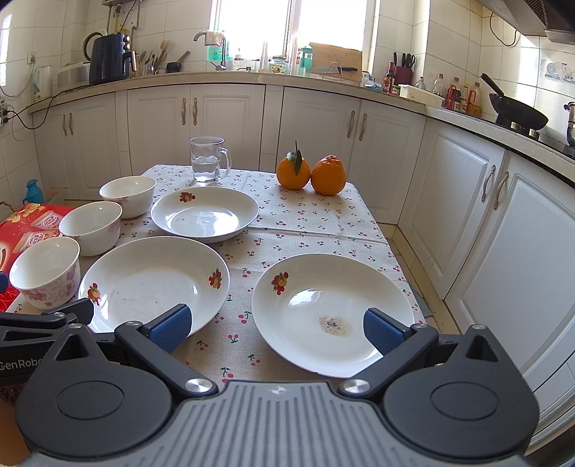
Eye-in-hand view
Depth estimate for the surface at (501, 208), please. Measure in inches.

26.0 in

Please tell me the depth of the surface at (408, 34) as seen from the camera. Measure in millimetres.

1218 mm

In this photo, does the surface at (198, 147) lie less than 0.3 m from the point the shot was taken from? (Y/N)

N

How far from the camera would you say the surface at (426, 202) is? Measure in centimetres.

117.4 cm

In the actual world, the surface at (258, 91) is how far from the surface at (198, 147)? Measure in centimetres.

77.8 cm

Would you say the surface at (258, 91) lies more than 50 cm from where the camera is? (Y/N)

Y

